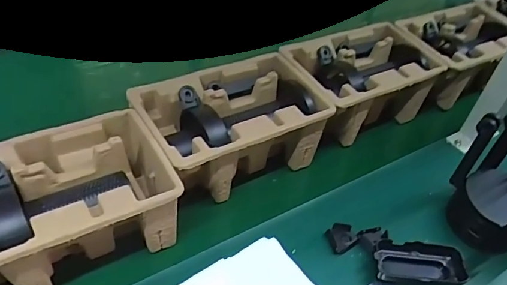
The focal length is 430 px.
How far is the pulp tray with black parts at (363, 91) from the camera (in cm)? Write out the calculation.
Edge pixels: (280, 48), (446, 69)
Physical size ≈ 26.3 cm
Apparent size = √((446 - 280)² + (69 - 48)²) = 167 px
Depth = focal length · physical size / apparent size = 430 · 26.3 / 167 = 67.7 cm
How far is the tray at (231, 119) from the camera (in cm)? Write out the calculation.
Edge pixels: (163, 151), (316, 86)
Physical size ≈ 22.0 cm
Apparent size = √((316 - 163)² + (151 - 86)²) = 166 px
Depth = focal length · physical size / apparent size = 430 · 22.0 / 166 = 57.0 cm
